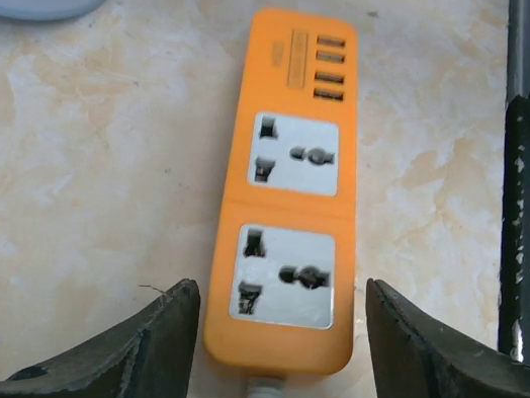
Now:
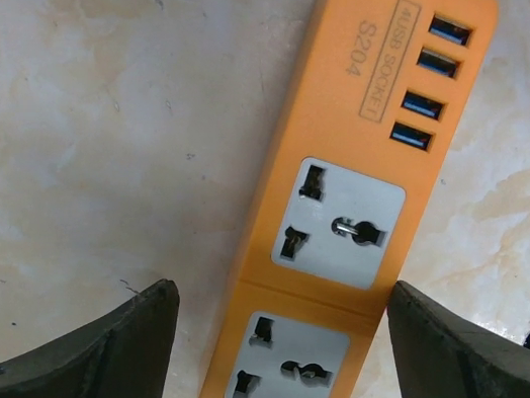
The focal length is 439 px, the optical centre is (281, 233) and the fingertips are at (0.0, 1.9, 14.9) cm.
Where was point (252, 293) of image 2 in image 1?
[238, 209]
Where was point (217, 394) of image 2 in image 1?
[222, 310]
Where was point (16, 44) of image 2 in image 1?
[29, 114]
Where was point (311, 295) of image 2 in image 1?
[288, 205]
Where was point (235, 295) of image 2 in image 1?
[222, 214]
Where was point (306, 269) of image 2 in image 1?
[279, 186]
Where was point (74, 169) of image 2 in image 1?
[69, 190]
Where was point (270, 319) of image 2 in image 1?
[259, 230]
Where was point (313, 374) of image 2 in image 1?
[311, 277]
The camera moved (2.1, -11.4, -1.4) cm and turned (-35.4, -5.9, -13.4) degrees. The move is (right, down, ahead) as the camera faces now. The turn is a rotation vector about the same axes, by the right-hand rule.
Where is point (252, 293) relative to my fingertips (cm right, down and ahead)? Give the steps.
In image 1: (238, 209)
Lens distortion: small
Corrected for the turn = (238, 209) rotated by (35.4, 5.9, 13.4) degrees = (326, -120)
Parallax in y = -120 - 293 = -413 px
Pixels from centre = -120 - 233 = -353 px
Depth = (focal length * move down - pixels from centre * move ahead) / parallax = (439 * (-11.4) - (-353) * (-1.4)) / (-413) = (-5004.6 - 494.2) / (-413) = -5498.8 / (-413) = 13.3 cm
Right of the camera = (x - centre x) * depth / focal length = (252 - 281) * 13.3 / 439 = -0.9 cm
Down from the camera = (y - centre y) * depth / focal length = (293 - 233) * 13.3 / 439 = 1.8 cm
Offset = (right, down, depth) - fingertips = (-0.9, 1.8, 13.3) - (0.0, 1.9, 14.9) = (-0.9, -0.1, -1.6) cm
Would the fingertips close on that exact spot? maybe
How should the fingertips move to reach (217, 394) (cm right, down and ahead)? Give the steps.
In image 1: (222, 310)
Lens distortion: small
Corrected for the turn = (222, 310) rotated by (35.4, 5.9, 13.4) degrees = (282, 15)
Parallax in y = 15 - 394 = -379 px
Pixels from centre = 15 - 233 = -218 px
Depth = (focal length * move down - pixels from centre * move ahead) / parallax = (439 * (-11.4) - (-218) * (-1.4)) / (-379) = (-5004.6 - 305.2) / (-379) = -5309.8 / (-379) = 14.0 cm
Right of the camera = (x - centre x) * depth / focal length = (217 - 281) * 14.0 / 439 = -2.0 cm
Down from the camera = (y - centre y) * depth / focal length = (394 - 233) * 14.0 / 439 = 5.1 cm
Offset = (right, down, depth) - fingertips = (-2.0, 5.1, 14.0) - (0.0, 1.9, 14.9) = (-2.0, 3.2, -0.9) cm
Would the fingertips close on that exact spot? maybe
